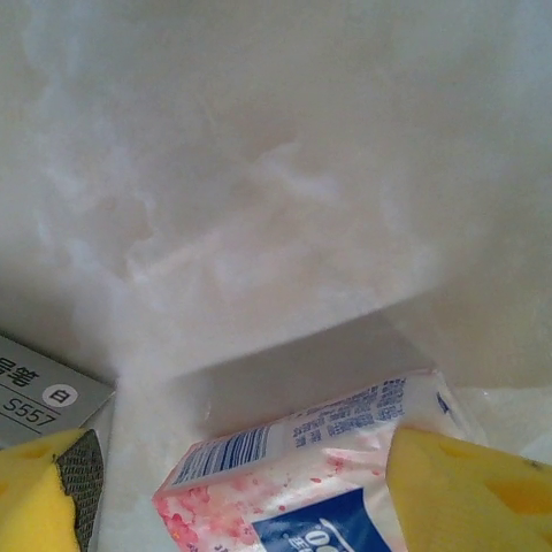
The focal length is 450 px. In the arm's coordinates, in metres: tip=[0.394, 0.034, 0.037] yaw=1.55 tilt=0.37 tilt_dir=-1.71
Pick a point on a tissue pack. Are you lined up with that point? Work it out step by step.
Tissue pack: at (300, 477)
Going straight down, the gripper lands at: (285, 377)
Offset right in the picture ~ 0.010 m
Offset up in the picture ~ -0.009 m
Picture right, in the arm's axes = (cos(yaw), sin(yaw)) = (cos(1.55), sin(1.55)) = (0.021, 1.000)
Picture up, in the arm's axes = (-sin(yaw), cos(yaw)) = (-1.000, 0.021)
Move = offset right * picture right + offset up * picture up = 0.010 * (0.021, 1.000) + (-0.009) * (-1.000, 0.021) = (0.009, 0.010) m
Target = tip + move = (0.394, 0.034) + (0.009, 0.010) = (0.403, 0.044) m
Length of the move = sqrt(0.009**2 + 0.010**2) = 0.013 m
Lined up (within 0.02 m)? 0.013 < 0.02, so yes
